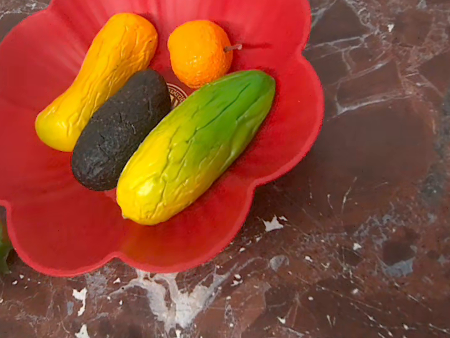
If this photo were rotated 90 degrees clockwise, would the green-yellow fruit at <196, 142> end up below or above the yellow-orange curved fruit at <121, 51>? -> below
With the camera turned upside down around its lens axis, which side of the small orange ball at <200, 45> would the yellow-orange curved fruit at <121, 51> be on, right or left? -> right
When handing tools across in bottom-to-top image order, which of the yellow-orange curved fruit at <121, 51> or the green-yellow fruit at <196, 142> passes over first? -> the green-yellow fruit
